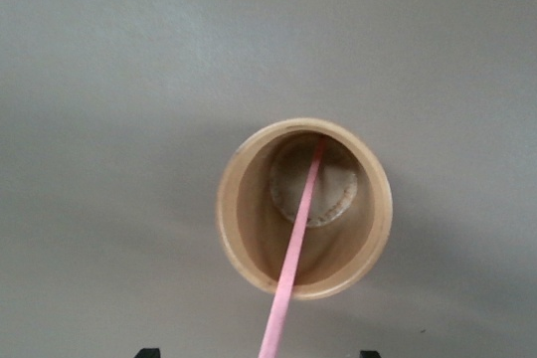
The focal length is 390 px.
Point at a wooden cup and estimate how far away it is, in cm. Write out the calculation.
Location: (371, 238)
Opposite edges: (216, 209), (392, 209)
Size in the image = 392 - 216 = 176 px
Actual size ≈ 8.1 cm
Depth = focal length * actual size / size in the image = 390 * 8.1 / 176 = 17.9 cm
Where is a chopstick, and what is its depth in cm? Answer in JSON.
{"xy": [288, 281], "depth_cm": 17.4}
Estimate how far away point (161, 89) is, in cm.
28.9
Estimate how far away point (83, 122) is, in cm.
30.0
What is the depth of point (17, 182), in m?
0.317
